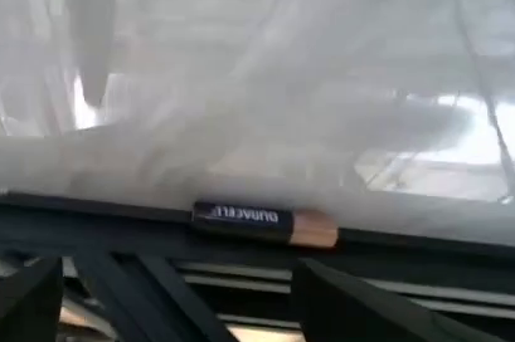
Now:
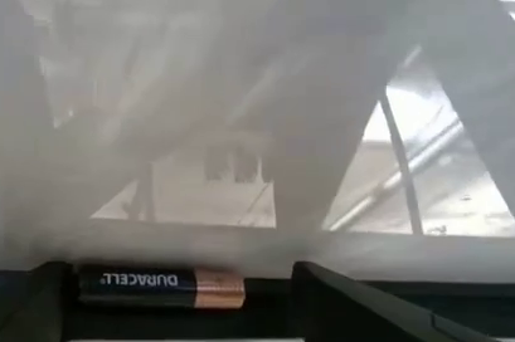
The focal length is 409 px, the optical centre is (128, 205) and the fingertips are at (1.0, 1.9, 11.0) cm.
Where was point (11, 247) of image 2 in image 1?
[143, 185]
